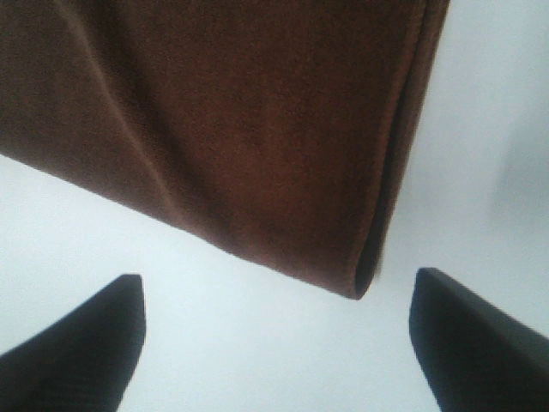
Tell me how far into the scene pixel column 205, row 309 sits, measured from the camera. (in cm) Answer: 23.3cm.
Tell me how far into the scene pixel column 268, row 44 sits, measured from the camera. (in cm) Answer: 18.8cm.
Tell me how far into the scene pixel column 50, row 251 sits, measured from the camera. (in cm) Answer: 28.1cm.
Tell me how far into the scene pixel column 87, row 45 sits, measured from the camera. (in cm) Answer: 22.9cm.
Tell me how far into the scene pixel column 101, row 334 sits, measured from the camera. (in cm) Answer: 9.3cm.
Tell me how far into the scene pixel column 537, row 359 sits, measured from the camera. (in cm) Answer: 7.4cm.
